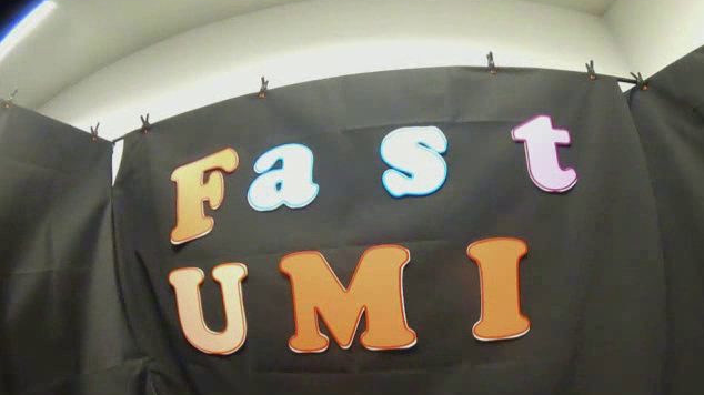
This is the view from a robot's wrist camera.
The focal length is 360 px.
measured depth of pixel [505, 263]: 89.2 cm
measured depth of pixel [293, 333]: 95.1 cm
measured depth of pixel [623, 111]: 100.3 cm
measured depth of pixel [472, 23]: 133.6 cm
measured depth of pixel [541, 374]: 76.2 cm
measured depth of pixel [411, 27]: 136.3 cm
